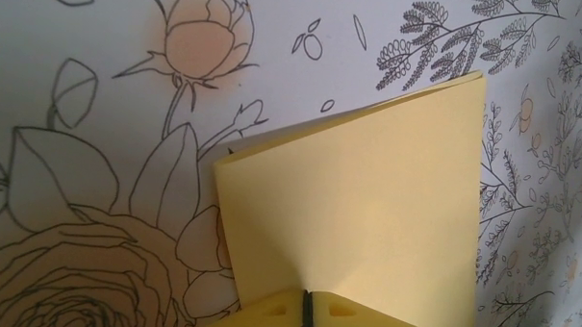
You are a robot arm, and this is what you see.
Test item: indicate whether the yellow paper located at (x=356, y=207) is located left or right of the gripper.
right
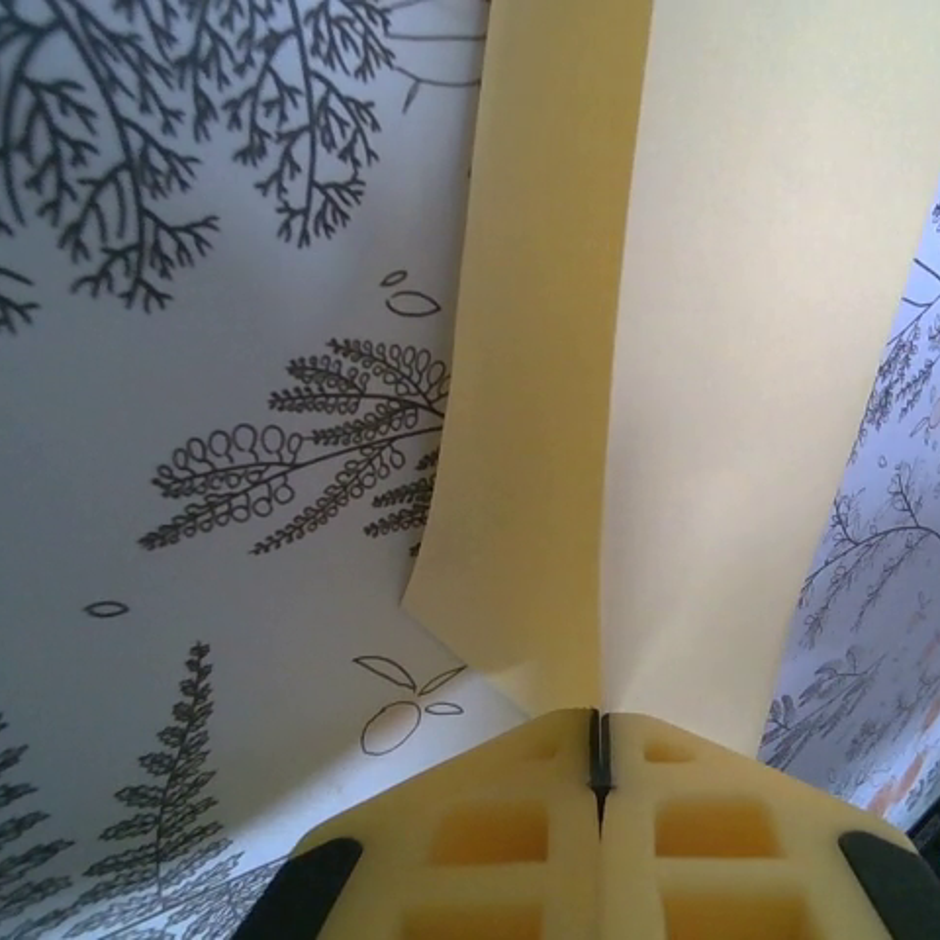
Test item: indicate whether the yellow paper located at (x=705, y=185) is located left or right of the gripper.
right
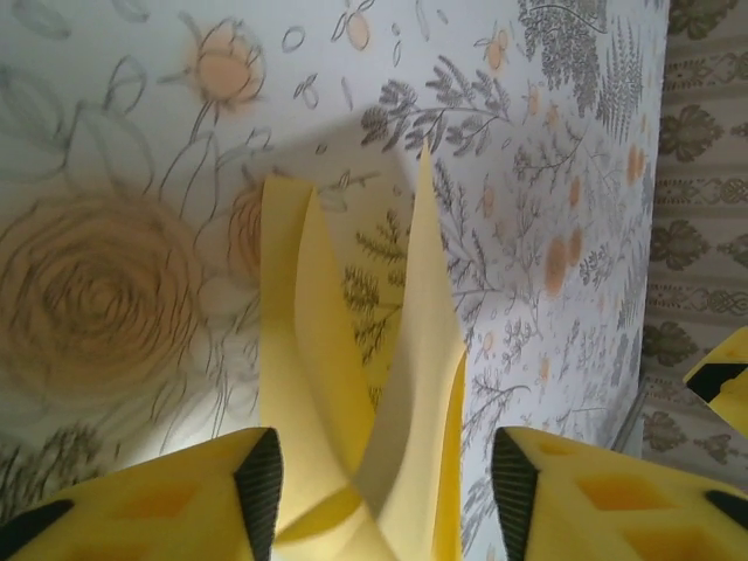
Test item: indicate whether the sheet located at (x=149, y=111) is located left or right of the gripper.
left
